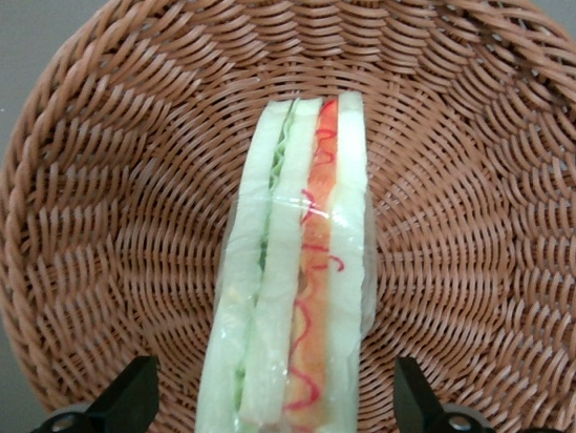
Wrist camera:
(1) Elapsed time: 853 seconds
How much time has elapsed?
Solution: The elapsed time is 853 seconds.
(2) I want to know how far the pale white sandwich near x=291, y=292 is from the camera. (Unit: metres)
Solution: 0.127 m.
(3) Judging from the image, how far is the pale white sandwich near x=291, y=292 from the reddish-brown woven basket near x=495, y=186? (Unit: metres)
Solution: 0.143 m.
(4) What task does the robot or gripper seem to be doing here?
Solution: Picking or placing a sandwich
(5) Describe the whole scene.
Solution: A wrapped sandwich with pale bread, a green layer and an orange filling with red squiggles lies in a round, brown woven basket. Two dark gripper fingers reach in from the bottom edge of the view. A plain grey surface shows at the corners.
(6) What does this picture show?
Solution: It shows a sandwich in clear wrapping inside a brown wicker basket, with two black gripper fingers at the bottom.
